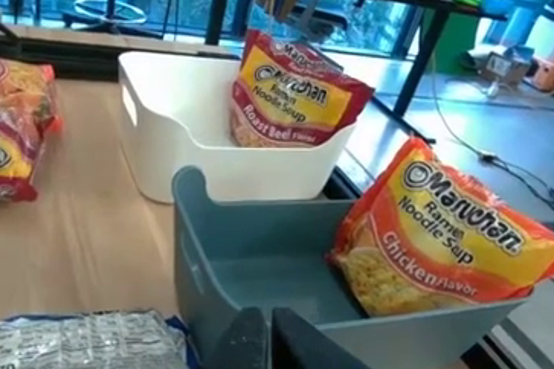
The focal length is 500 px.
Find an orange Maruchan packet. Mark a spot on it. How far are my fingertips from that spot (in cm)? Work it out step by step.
Where the fingertips would meet: pixel (275, 328), depth ≈ 10.9 cm
Orange Maruchan packet: pixel (438, 249), depth ≈ 31.5 cm
Forward = object depth - fingertip depth = 31.5 - 10.9 = 20.6 cm
Right of the fingertips ≈ 12.4 cm
Down from the fingertips ≈ -1.5 cm
Total distance = sqrt(forward^2 + right^2 + down^2) = sqrt(20.6^2 + 12.4^2 + (-1.5)^2) = 24.1 cm
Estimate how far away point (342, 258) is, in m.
0.363
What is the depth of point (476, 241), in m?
0.301
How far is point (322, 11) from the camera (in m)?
3.337
